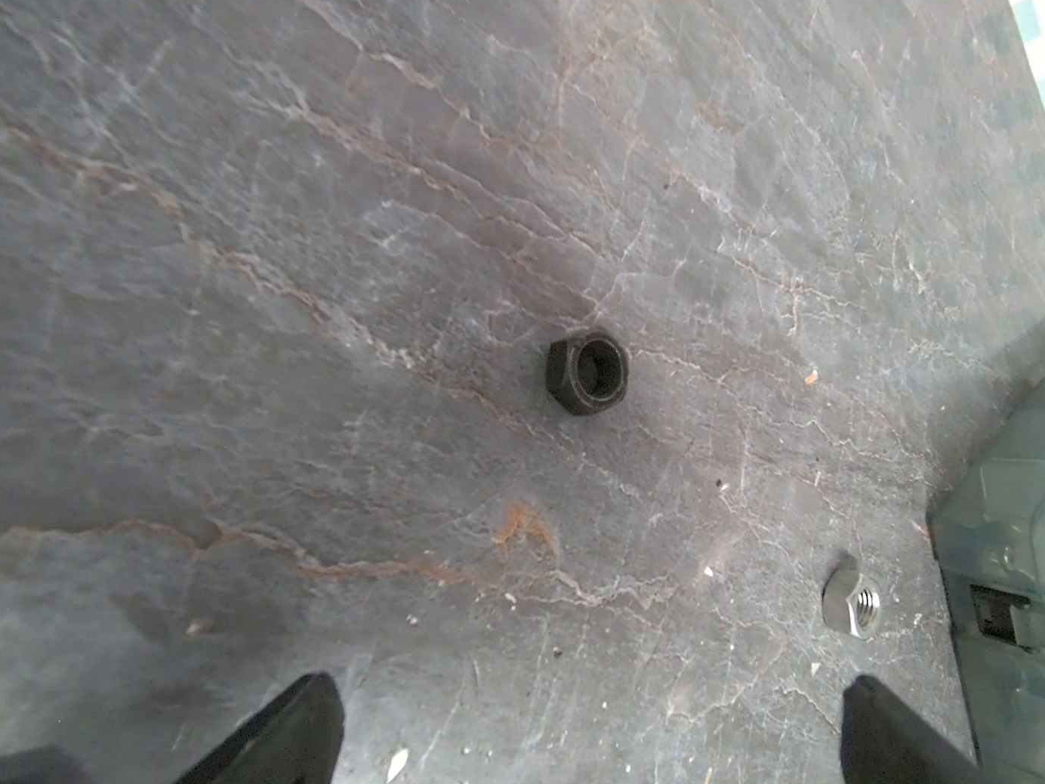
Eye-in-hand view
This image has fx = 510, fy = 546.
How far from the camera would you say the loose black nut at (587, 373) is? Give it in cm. Depth: 14.3 centimeters.
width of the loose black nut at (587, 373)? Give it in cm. I'd put it at 2.4 centimeters.
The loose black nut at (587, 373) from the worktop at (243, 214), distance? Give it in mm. Best guess: 85 millimeters.
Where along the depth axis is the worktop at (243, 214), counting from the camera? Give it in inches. The camera is 4.1 inches from the worktop at (243, 214).
